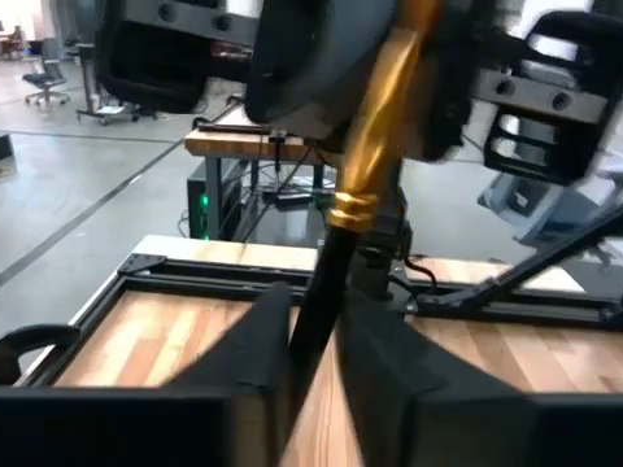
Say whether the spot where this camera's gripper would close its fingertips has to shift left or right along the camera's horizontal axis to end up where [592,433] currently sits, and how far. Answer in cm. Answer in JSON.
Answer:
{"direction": "right", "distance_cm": 2.3}

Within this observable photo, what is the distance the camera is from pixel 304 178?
111.98 inches

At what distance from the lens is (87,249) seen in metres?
2.282

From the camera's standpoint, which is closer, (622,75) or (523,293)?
(622,75)

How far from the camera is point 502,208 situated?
205.6 cm

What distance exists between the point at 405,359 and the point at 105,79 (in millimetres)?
136

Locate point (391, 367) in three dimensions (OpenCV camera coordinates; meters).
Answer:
(0.012, 0.021, 0.066)

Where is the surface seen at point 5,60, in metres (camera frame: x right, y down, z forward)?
(-3.651, -2.074, 4.695)

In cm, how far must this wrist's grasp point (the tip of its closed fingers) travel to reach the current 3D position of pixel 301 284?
55.0

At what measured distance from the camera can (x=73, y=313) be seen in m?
1.788

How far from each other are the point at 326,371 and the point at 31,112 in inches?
224.78

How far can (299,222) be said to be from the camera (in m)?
2.377

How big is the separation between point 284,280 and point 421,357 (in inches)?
23.42

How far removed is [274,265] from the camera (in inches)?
27.62

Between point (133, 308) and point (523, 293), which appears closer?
point (133, 308)

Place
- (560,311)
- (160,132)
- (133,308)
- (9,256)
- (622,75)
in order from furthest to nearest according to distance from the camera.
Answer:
(160,132) → (9,256) → (560,311) → (133,308) → (622,75)

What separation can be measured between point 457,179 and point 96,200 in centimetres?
288.1

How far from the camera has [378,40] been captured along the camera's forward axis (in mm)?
86

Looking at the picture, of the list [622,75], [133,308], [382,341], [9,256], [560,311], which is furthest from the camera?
[9,256]

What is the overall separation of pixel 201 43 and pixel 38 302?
210.8 centimetres

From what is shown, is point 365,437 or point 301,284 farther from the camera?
point 301,284

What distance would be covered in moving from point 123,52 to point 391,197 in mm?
420

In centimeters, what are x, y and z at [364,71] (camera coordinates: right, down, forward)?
(1.1, -3.5, 9.2)

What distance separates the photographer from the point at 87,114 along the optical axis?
4698mm

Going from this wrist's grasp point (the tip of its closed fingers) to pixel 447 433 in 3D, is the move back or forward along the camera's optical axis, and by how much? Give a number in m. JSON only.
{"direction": "back", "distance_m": 0.060}

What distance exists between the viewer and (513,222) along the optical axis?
1941 millimetres

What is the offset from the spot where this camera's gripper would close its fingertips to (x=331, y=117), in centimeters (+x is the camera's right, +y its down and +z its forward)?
(0.5, -5.1, 0.5)
